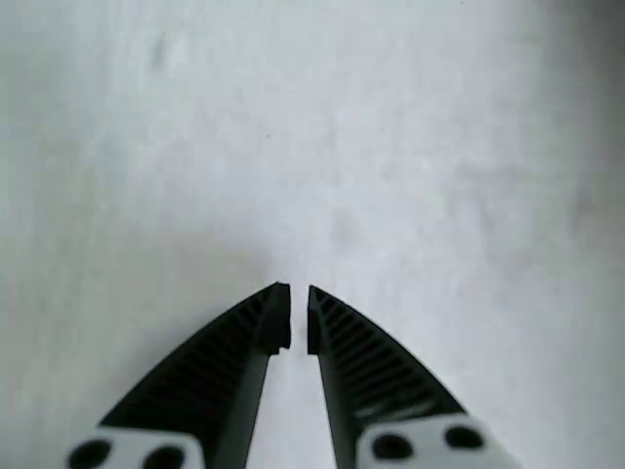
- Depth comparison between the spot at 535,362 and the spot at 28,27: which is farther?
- the spot at 535,362
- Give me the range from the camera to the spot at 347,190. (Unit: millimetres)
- Maybe 200 mm.
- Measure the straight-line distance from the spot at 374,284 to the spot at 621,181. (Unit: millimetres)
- roughly 137 mm
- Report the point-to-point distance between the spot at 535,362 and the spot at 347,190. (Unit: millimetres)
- It comes to 119 mm.
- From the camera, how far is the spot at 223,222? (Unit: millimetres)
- It's 188 mm away.
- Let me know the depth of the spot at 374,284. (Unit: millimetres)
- Approximately 198 mm.
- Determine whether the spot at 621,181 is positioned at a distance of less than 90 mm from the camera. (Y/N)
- N
